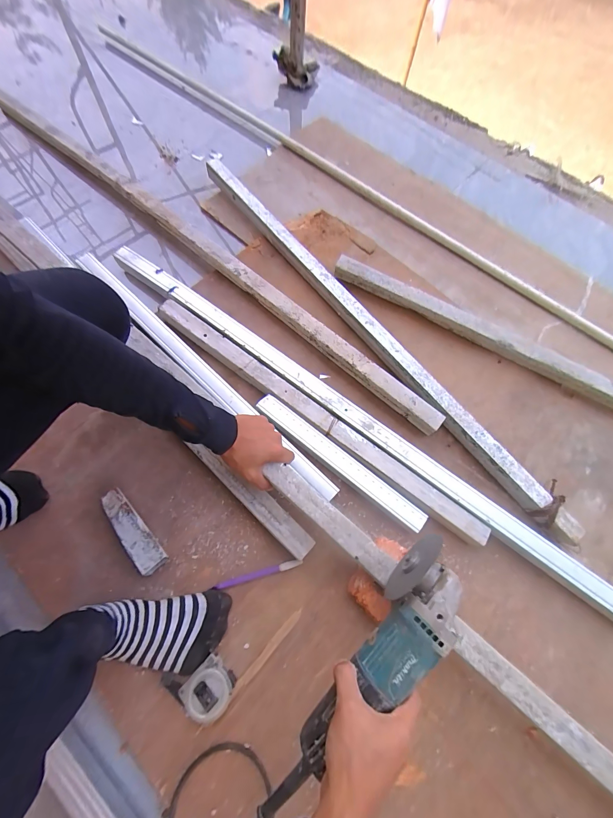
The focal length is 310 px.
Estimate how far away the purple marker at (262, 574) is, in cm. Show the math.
Edges: (212, 589), (301, 561)
True size across the view ≈ 15.0 cm
Apparent size = sqrt((301 - 212)^2 + (589 - 561)^2) = 93 px
Depth = focal length * true size / apparent size = 310 * 15.0 / 93 = 50.0 cm
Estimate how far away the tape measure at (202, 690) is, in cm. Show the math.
Edges: (229, 671), (187, 716)
True size across the view ≈ 8.5 cm
Apparent size = sqrt((229 - 187)^2 + (716 - 671)^2) = 62 px
Depth = focal length * true size / apparent size = 310 * 8.5 / 62 = 42.5 cm
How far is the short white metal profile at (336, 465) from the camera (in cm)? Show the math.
Edges: (259, 400), (423, 526)
True size across the view ≈ 35.7 cm
Apparent size = sqrt((423 - 259)^2 + (526 - 400)^2) = 207 px
Depth = focal length * true size / apparent size = 310 * 35.7 / 207 = 53.5 cm
